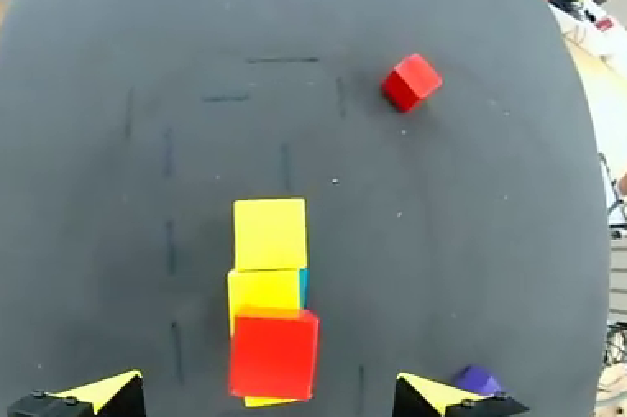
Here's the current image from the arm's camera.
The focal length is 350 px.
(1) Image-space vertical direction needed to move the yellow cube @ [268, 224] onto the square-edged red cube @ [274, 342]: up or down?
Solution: Down.
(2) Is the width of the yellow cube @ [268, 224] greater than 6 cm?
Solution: No.
